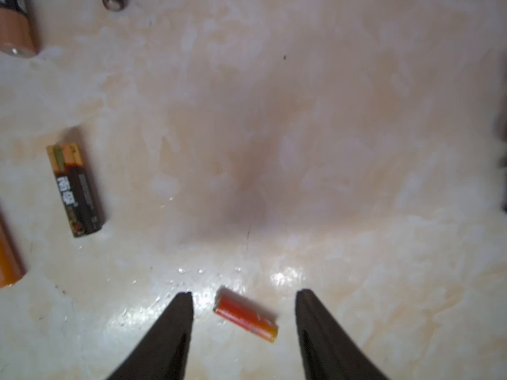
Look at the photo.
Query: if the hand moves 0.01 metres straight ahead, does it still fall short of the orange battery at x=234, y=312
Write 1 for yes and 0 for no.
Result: 1
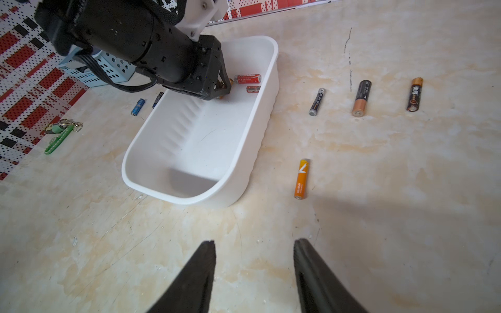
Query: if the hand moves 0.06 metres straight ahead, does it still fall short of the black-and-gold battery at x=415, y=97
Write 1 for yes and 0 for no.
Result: 1
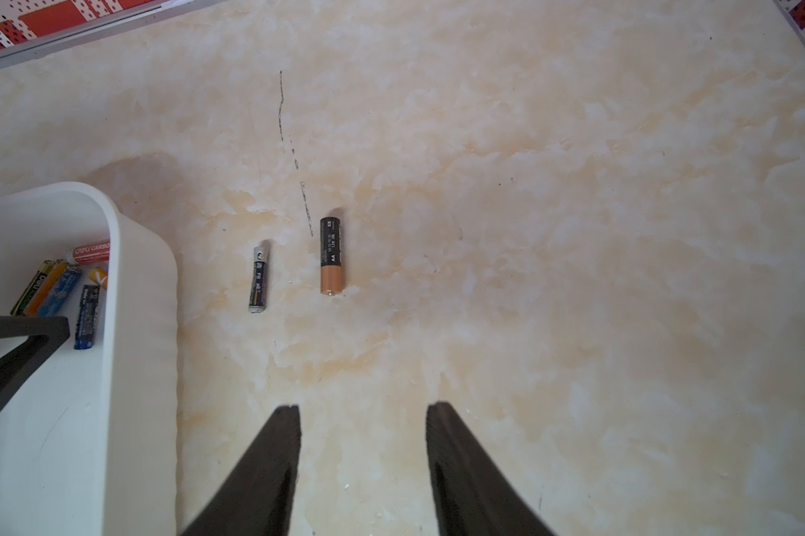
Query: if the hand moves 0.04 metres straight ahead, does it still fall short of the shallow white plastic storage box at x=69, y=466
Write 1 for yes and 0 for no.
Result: 1
